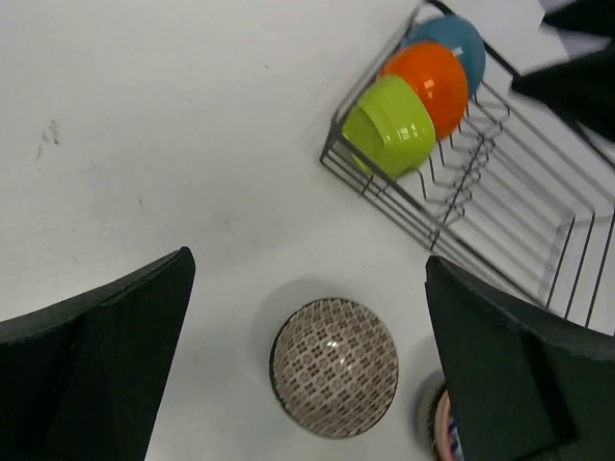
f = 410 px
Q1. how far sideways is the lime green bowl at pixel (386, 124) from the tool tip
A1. Right 6 cm

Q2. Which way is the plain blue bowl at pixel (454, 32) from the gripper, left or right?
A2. Right

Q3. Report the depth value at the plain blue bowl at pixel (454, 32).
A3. 45 cm

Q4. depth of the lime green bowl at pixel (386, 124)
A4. 40 cm

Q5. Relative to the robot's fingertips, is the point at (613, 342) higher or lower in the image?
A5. Lower

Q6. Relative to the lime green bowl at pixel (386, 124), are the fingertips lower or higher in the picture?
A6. Lower

